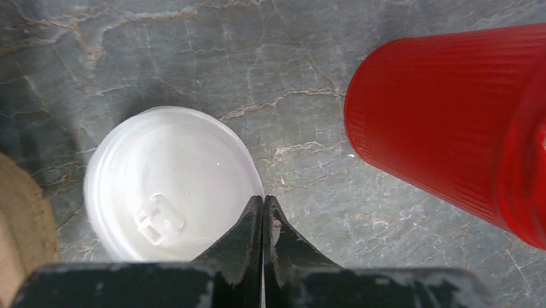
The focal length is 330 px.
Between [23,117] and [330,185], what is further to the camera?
[330,185]

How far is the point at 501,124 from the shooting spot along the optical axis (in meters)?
0.127

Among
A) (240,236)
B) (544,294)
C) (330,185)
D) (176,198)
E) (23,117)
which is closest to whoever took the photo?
(240,236)

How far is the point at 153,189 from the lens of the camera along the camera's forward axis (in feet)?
0.530

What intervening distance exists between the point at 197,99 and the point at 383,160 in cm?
13.3

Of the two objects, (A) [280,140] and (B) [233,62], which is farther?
(A) [280,140]

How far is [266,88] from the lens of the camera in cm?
22.9

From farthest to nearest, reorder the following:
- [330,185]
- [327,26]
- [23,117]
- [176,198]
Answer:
[330,185], [327,26], [23,117], [176,198]

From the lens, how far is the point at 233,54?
0.713 ft

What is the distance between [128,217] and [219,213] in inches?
1.73

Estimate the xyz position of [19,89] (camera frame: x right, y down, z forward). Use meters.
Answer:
(-0.150, -0.038, 0.188)

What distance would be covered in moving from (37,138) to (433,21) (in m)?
0.290

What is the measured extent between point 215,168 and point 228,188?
1.3cm

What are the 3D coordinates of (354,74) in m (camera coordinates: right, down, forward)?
(0.060, -0.059, 0.244)

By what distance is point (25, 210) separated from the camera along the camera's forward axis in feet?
0.500

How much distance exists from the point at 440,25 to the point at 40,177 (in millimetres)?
305

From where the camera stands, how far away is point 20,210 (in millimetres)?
148

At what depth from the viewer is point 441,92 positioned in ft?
0.523

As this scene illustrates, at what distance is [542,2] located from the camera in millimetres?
275

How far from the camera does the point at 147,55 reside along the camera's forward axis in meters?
0.203

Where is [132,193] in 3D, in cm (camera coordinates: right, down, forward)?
(-6.9, 2.0, 15.8)

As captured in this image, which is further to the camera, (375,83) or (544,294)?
(544,294)

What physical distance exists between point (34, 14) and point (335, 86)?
0.636 feet
